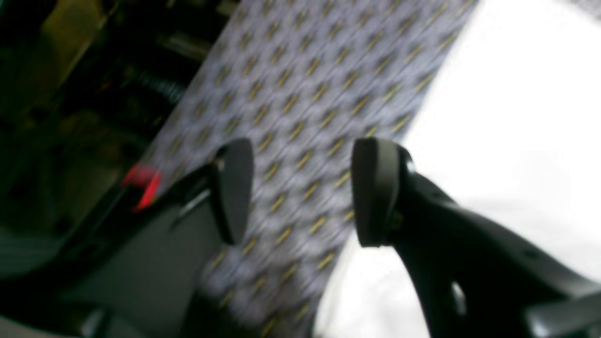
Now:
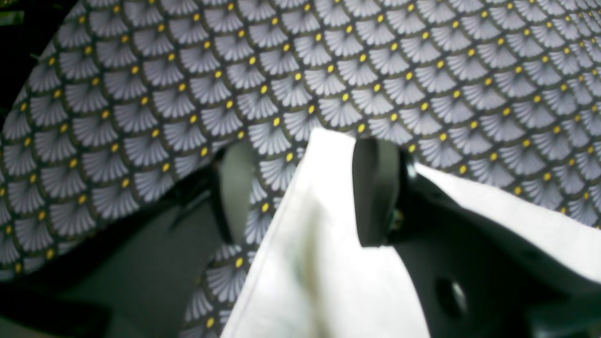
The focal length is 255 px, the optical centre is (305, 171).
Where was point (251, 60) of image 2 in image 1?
out of view
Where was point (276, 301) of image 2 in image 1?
[459, 103]
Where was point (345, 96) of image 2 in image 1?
out of view
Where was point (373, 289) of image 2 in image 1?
[549, 96]
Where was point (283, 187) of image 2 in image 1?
[459, 25]
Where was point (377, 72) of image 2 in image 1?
out of view
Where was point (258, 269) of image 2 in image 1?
[441, 81]
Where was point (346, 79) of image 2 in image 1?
out of view
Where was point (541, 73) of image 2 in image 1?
out of view
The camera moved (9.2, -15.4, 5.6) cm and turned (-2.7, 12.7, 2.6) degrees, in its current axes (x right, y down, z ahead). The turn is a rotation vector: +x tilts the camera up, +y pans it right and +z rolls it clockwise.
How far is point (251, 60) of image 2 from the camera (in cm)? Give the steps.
In image 1: out of view, so can't triangulate
Estimated depth ≈ 20.0 cm
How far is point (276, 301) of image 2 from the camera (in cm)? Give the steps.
In image 1: (459, 103)
Lens distortion: small
With the camera's turn undone = (459, 103) rotated by (2.7, -12.7, -2.6) degrees = (388, 92)
Parallax in y = 92 − 301 = -209 px
Pixels from centre = 92 − 171 = -79 px
Depth = (focal length × move down − pixels from centre × move ahead) / parallax = (255 × (-15.4) − (-79) × 5.6) / (-209) = (-3927 − (-442.4)) / (-209) = -3484.6 / (-209) = 16.7 cm
